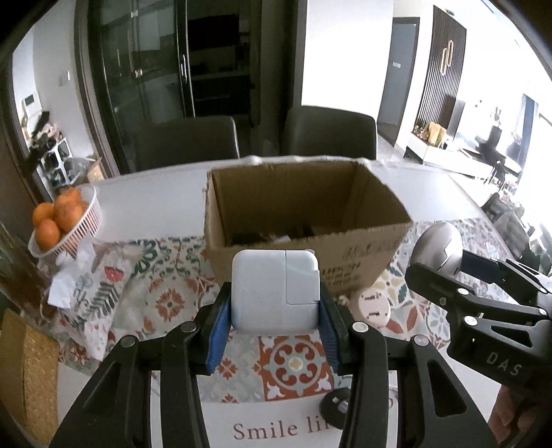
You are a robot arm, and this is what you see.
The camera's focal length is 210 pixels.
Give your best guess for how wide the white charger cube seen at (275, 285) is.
4.3cm
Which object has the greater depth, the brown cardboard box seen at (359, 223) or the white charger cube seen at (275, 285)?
the brown cardboard box
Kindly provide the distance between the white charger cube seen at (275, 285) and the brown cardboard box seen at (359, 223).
28.7cm
